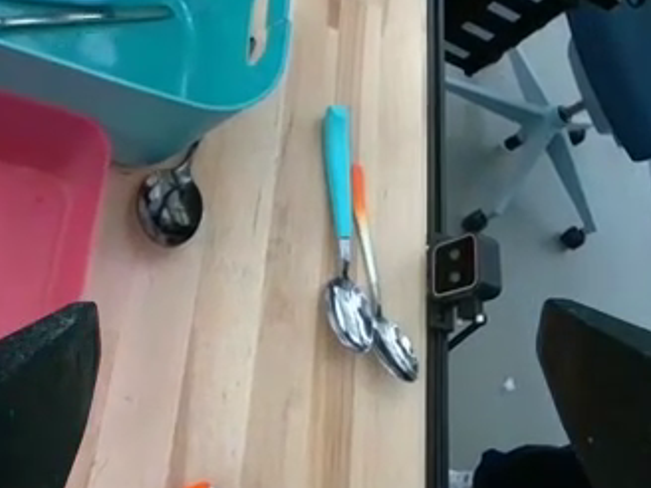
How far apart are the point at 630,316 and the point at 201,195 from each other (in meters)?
1.87

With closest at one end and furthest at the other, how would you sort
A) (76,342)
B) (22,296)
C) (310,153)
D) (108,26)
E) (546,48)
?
1. (76,342)
2. (22,296)
3. (108,26)
4. (310,153)
5. (546,48)

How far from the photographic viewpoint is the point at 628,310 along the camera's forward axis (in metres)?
2.01

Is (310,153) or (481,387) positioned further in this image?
(481,387)

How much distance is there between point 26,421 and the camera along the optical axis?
0.258ft

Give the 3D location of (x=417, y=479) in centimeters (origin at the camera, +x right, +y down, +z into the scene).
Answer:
(6.2, 16.1, 45.8)

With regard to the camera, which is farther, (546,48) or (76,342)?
(546,48)

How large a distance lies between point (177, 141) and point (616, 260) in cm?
194.9

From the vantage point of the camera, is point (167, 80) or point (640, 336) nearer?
point (640, 336)

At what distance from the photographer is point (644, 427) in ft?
0.28

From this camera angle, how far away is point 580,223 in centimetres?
202.0

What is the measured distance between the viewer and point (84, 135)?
1.114 feet

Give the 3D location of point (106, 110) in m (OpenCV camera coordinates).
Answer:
(-0.114, -0.070, 0.322)

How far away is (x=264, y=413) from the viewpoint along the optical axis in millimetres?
411

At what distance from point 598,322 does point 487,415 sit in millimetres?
1596

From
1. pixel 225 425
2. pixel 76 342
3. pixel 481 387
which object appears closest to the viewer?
pixel 76 342

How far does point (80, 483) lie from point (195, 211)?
17.0cm

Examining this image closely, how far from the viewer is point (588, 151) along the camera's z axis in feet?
7.07

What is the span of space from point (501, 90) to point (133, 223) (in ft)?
5.43

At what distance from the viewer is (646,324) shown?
2.03m

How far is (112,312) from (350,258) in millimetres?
181

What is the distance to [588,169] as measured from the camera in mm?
2125

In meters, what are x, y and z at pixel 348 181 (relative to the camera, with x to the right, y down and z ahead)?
(0.016, -0.048, 0.494)
